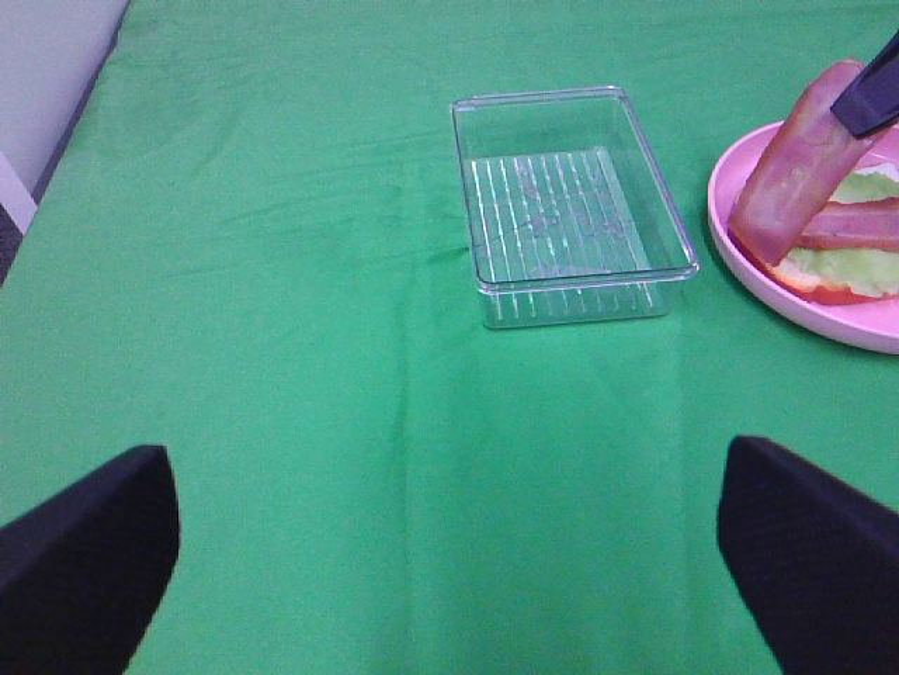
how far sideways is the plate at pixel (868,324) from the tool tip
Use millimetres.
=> 263 millimetres right.
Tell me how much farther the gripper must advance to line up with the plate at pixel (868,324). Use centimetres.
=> 29.3 centimetres.
